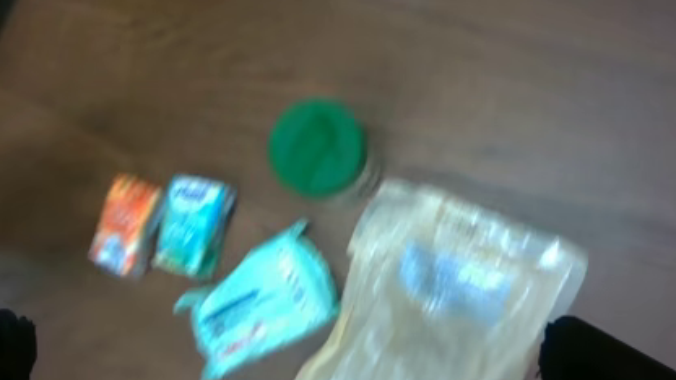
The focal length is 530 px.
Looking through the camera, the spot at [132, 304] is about 45.7 cm away.
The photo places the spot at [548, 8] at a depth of 40.9 cm.
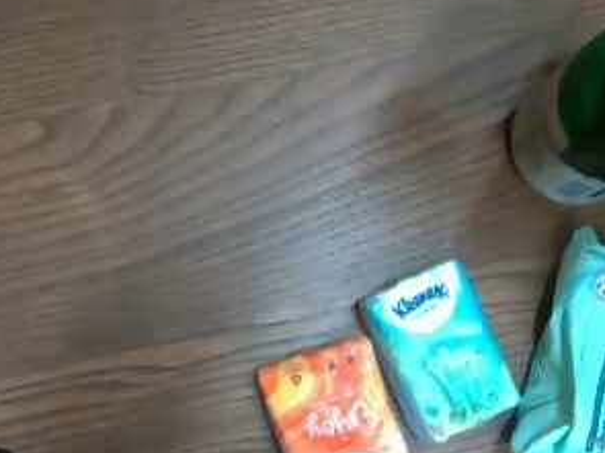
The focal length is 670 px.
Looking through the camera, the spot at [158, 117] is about 34.0 cm away.
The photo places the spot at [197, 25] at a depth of 35.0 cm.
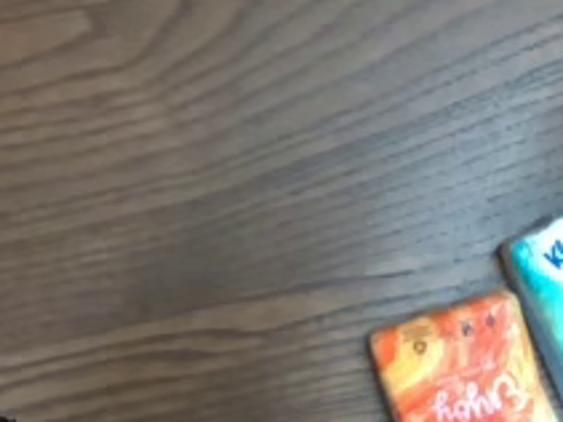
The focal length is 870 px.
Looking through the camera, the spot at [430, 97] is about 33.1 cm away.
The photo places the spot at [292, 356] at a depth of 32.7 cm.
